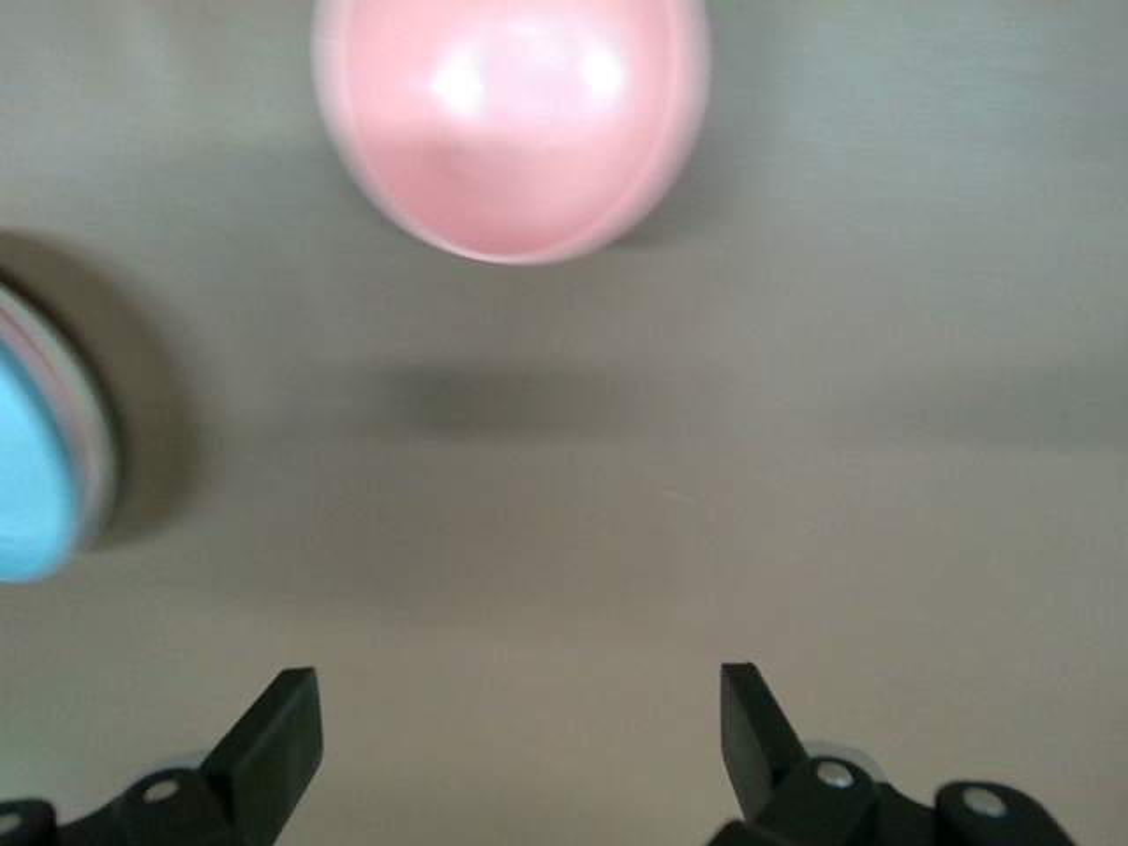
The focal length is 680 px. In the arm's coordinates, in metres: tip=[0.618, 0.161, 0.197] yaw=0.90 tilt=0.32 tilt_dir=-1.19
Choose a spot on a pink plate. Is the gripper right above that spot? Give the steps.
Pink plate: pixel (515, 131)
Where the gripper would land: (603, 399)
Gap right in the image ≈ -0.036 m
Gap up in the image ≈ 0.123 m
Image right, in the arm's axes = (cos(yaw), sin(yaw)) = (cos(0.90), sin(0.90)) = (0.622, 0.783)
Image up, in the arm's axes = (-sin(yaw), cos(yaw)) = (-0.783, 0.622)
Move = gap right × image right + gap up × image up = -0.036 × (0.622, 0.783) + 0.123 × (-0.783, 0.622) = (-0.119, 0.048) m
New position = tip + move = (0.618, 0.161) + (-0.119, 0.048) = (0.499, 0.209) m
Length of the move = √((-0.119)² + 0.048²) = 0.128 m
Lined up (within 0.02 m)? 0.128 ≥ 0.02, so no
